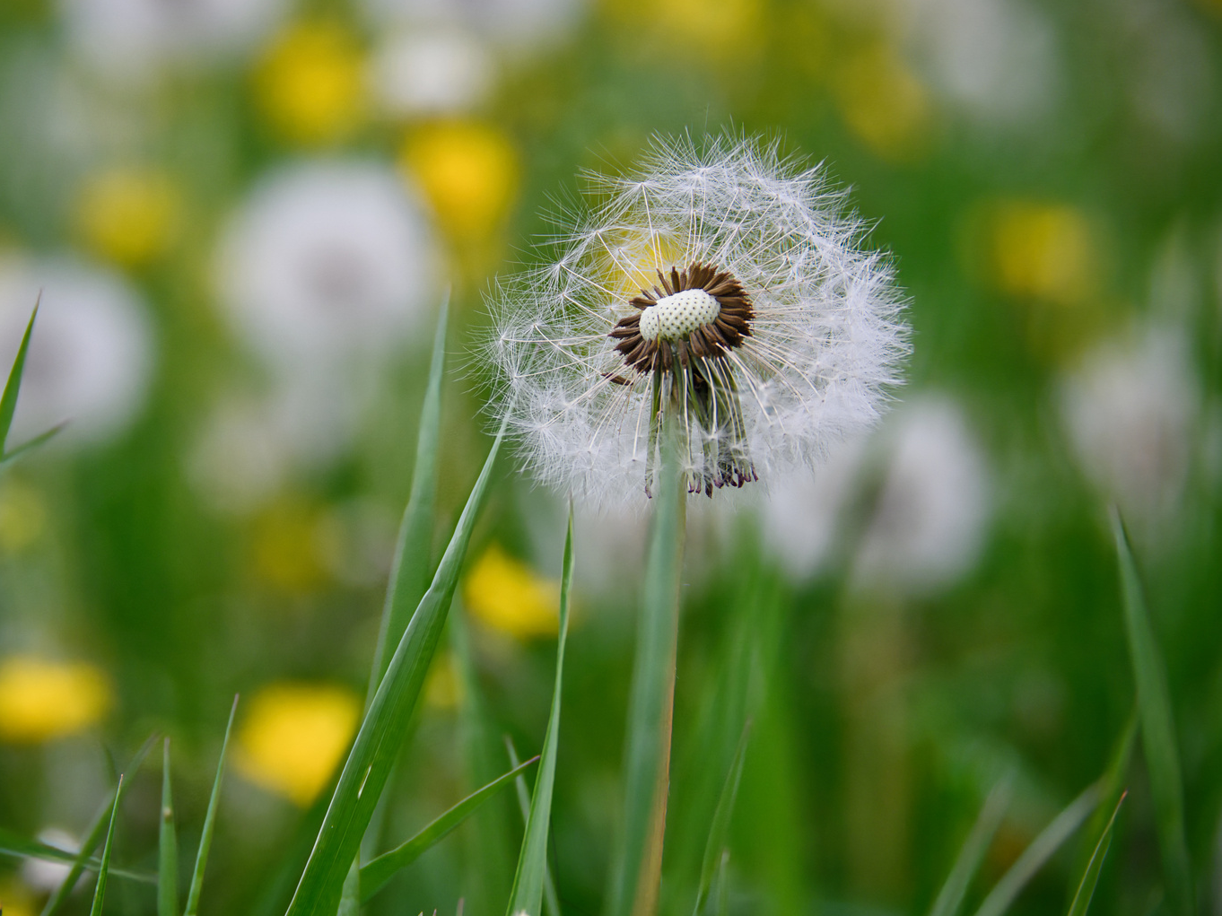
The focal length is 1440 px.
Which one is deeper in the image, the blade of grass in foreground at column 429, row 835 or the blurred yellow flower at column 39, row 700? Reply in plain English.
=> Out of the blurred yellow flower at column 39, row 700 and the blade of grass in foreground at column 429, row 835, the one further from the camera is the blurred yellow flower.
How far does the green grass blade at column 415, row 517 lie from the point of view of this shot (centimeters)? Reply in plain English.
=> The green grass blade at column 415, row 517 has a depth from the camera of 15.2cm.
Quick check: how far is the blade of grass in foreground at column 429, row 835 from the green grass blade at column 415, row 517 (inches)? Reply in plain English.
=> The distance of the blade of grass in foreground at column 429, row 835 from the green grass blade at column 415, row 517 is about 1.3in.
